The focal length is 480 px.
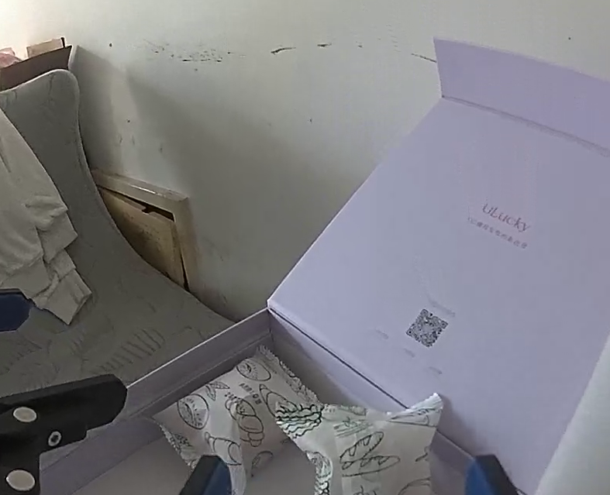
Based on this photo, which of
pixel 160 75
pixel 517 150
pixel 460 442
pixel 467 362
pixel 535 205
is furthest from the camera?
pixel 160 75

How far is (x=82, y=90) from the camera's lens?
0.94m

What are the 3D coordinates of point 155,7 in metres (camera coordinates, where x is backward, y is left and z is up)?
(-0.682, 0.245, 0.400)

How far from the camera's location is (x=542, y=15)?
0.35 meters

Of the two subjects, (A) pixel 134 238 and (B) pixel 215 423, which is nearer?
(B) pixel 215 423

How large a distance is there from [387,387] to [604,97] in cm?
23.5

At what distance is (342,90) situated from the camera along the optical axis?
1.766ft

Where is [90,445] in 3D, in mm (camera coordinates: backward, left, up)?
(-265, 141, -120)

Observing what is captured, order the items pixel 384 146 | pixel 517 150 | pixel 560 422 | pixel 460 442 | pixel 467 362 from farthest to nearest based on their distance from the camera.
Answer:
1. pixel 384 146
2. pixel 517 150
3. pixel 467 362
4. pixel 460 442
5. pixel 560 422

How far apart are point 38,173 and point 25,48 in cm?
61.2

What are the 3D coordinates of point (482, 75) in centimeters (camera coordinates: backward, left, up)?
(-32.7, -12.9, 13.5)

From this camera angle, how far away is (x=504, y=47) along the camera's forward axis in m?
0.39

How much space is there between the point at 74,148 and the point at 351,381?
76.1 cm

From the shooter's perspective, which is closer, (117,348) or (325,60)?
(325,60)

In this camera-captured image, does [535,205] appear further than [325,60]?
No

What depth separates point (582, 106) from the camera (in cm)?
27.5

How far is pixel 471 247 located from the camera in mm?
286

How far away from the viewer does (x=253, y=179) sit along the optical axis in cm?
70.4

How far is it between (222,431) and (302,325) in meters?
0.09

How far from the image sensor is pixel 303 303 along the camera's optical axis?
1.057 feet

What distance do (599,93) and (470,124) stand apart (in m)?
0.11

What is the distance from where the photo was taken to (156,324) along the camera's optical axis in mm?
825

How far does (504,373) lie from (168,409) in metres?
0.20
